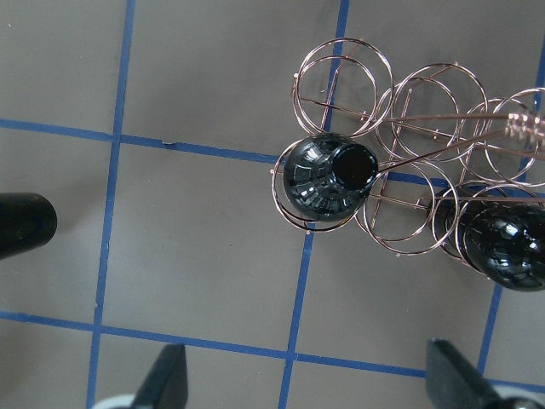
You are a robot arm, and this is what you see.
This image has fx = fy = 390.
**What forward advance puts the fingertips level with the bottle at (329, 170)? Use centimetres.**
Around 6.4 cm to go.

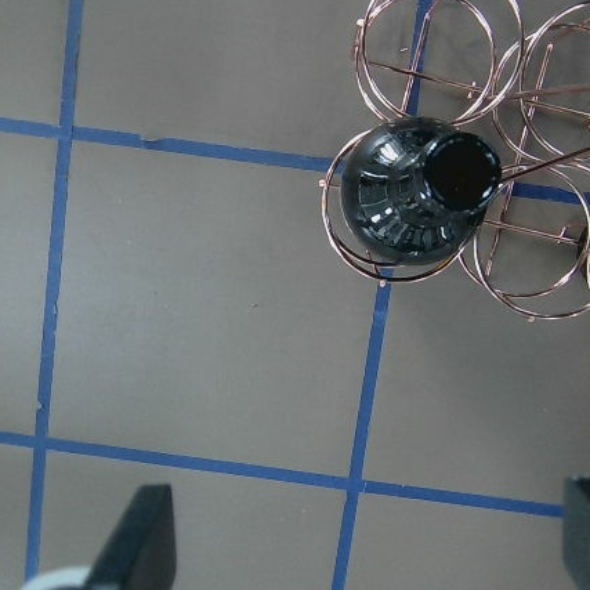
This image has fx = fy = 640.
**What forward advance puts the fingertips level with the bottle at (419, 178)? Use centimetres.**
Around 5.8 cm to go.

